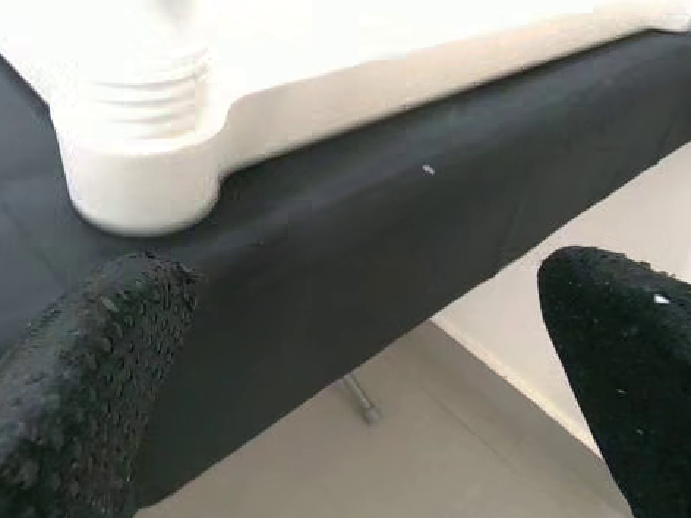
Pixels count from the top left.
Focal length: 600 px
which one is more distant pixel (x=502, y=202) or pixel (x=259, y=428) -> pixel (x=502, y=202)
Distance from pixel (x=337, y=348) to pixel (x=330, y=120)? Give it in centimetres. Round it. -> 10 centimetres
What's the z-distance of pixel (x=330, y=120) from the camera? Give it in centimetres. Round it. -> 25 centimetres
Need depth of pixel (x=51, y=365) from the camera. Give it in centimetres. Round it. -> 6 centimetres
